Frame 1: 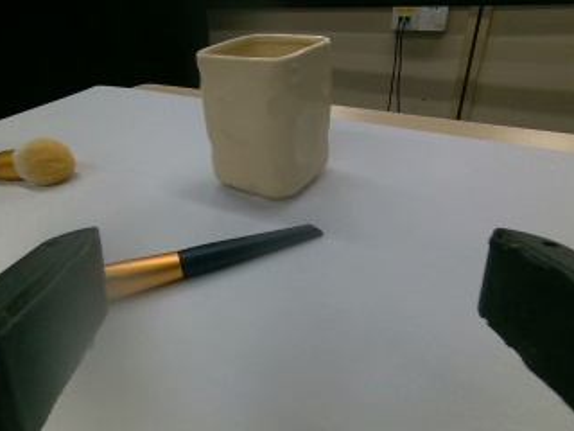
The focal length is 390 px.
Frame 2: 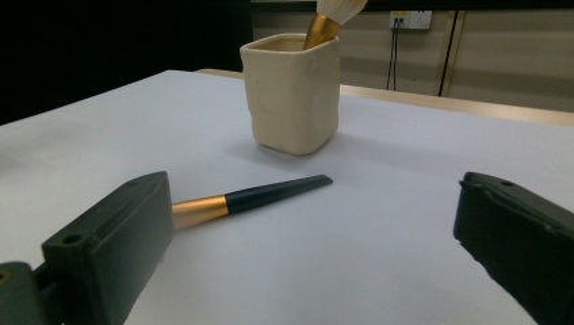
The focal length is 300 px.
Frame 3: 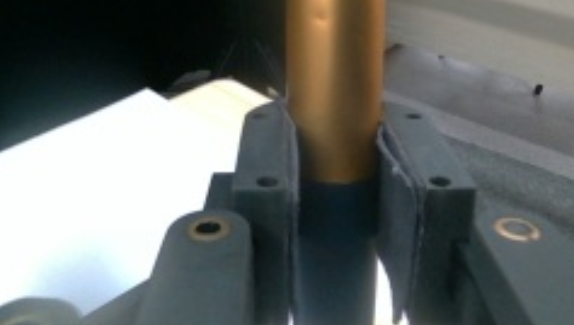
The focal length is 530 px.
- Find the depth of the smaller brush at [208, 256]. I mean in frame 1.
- Around 23.8 cm.
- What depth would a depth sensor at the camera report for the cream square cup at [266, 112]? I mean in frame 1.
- Around 26.4 cm.
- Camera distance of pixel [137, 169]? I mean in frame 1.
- Around 36.7 cm.
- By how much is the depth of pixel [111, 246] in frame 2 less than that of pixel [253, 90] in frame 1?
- 19.8 cm.
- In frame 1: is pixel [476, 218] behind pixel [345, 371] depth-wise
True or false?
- True.
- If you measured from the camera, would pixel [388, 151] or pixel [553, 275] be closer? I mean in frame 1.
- Pixel [553, 275].
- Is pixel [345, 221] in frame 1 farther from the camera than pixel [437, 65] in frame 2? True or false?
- False.
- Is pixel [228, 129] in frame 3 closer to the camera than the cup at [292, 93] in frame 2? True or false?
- False.
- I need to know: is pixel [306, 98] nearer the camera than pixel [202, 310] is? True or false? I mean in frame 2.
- False.
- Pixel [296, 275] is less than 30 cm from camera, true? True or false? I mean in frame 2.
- True.
